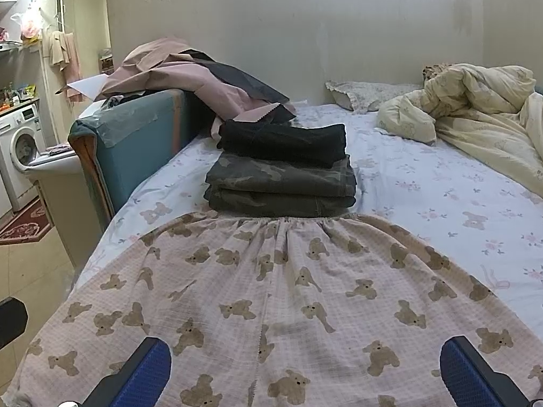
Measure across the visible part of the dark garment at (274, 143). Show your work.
Physical size ≈ 27.2 cm
Edge pixels: (219, 142), (345, 146)
Size in pixels = √((345 - 219)² + (146 - 142)²) = 126 px
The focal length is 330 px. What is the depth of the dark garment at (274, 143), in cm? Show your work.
Distance = focal length × physical size / size in pixels = 330 × 27.2 / 126 = 71.2 cm
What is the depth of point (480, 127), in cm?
90.6
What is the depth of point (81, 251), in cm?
92.9
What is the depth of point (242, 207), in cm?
61.3
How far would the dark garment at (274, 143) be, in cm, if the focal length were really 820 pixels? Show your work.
Distance = focal length × physical size / size in pixels = 820 × 27.2 / 126 = 177.0 cm
